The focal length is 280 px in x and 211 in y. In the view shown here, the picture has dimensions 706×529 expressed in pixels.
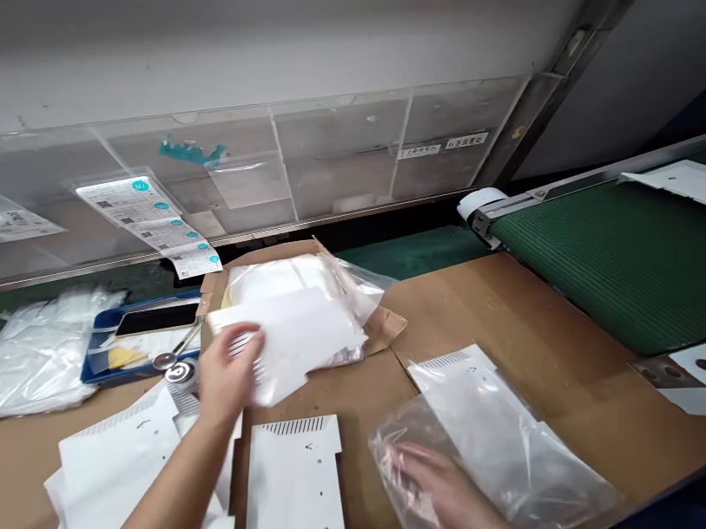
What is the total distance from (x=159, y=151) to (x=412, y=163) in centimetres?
43.9

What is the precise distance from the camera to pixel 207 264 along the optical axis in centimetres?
58.3

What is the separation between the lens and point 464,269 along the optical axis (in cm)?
75.9

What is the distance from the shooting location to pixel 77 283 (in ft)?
2.109

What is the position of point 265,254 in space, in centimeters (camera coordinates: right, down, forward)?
(-21.5, -3.4, 66.0)

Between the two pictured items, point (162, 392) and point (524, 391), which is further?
point (524, 391)

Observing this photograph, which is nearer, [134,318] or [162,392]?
[162,392]

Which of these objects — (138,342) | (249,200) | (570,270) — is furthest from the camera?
(138,342)

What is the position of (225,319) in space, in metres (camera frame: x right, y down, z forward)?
(-0.159, 0.089, 0.343)

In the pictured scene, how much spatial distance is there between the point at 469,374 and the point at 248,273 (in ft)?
1.713

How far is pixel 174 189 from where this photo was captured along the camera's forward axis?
0.415m

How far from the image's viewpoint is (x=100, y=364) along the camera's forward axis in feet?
1.784

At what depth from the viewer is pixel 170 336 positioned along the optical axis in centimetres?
59.4

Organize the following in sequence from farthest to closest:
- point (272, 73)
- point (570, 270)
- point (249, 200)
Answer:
point (249, 200), point (570, 270), point (272, 73)

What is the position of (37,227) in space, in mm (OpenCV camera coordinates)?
(-489, -76, 392)

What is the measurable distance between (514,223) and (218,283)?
609 mm

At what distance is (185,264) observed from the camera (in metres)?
0.576

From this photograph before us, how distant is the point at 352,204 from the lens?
1.956 feet

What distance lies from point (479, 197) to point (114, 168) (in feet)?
1.988

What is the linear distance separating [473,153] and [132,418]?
88.5 cm

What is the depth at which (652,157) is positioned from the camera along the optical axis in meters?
0.496

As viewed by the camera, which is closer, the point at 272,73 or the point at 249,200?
the point at 272,73

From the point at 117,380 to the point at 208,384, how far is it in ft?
1.351
